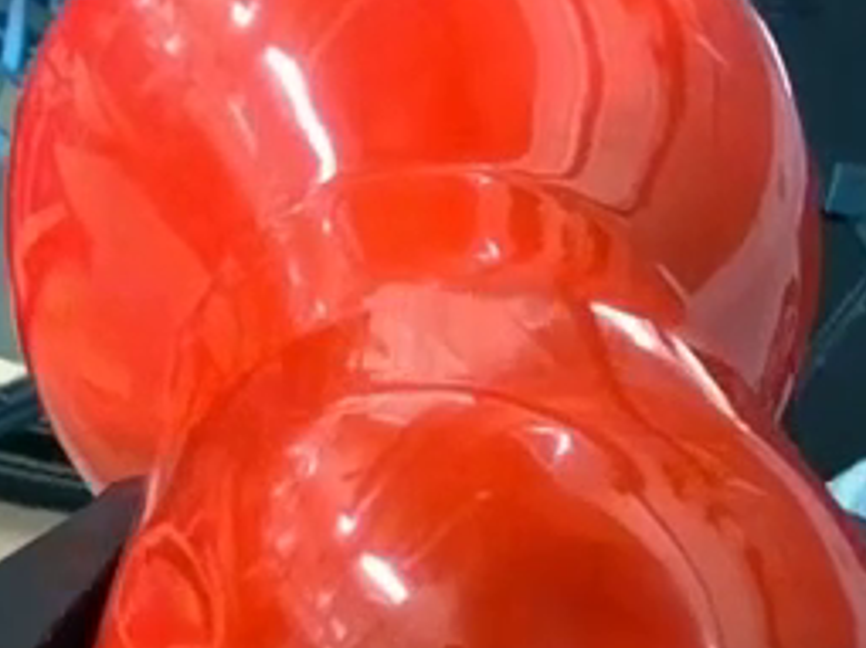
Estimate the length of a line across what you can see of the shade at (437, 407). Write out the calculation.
Physical size ≈ 7.8 cm
Edge pixels: (74, 457), (801, 358)
Size in the image = √((801 - 74)² + (457 - 358)²) = 734 px
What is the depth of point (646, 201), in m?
0.10
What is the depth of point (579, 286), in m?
0.09
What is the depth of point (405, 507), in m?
0.07
